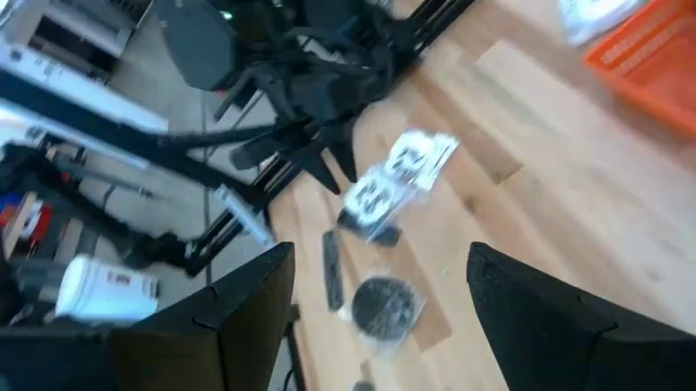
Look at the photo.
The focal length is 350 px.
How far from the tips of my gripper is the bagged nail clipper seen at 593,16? 43.8 cm.
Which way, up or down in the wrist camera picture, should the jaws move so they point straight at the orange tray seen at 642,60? Up.
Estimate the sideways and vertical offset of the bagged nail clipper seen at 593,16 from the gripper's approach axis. 26.0 cm to the right / 10.6 cm up.
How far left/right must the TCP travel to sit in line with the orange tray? 28.1 cm to the right.
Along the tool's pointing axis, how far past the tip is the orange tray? 27.8 cm.
